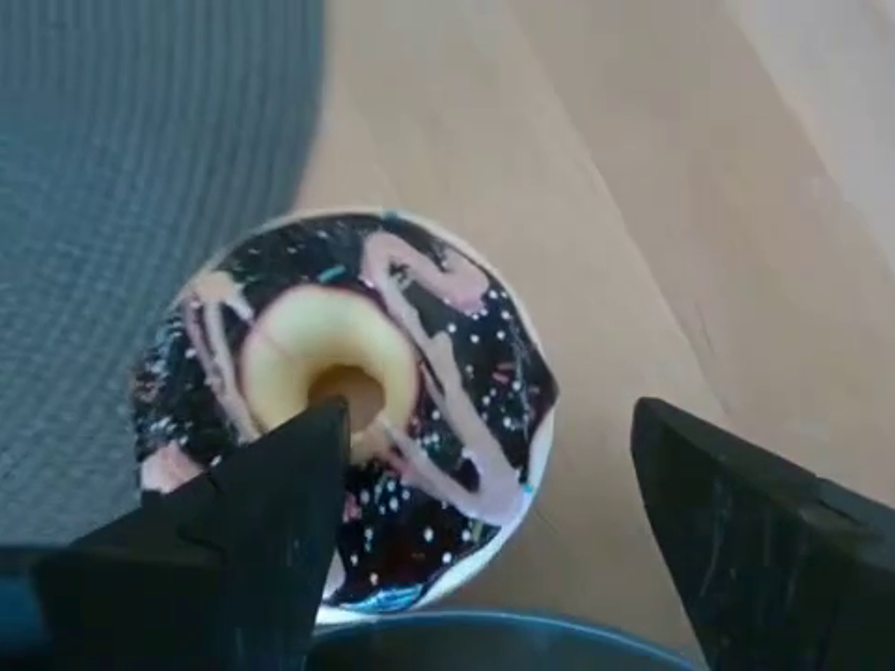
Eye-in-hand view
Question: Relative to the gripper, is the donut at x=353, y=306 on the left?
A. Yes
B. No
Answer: A. Yes

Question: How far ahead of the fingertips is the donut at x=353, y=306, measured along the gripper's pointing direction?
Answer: 0.007 metres.

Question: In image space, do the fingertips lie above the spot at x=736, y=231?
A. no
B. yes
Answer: A. no

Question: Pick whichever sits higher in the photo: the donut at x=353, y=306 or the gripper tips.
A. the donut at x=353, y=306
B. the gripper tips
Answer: A. the donut at x=353, y=306

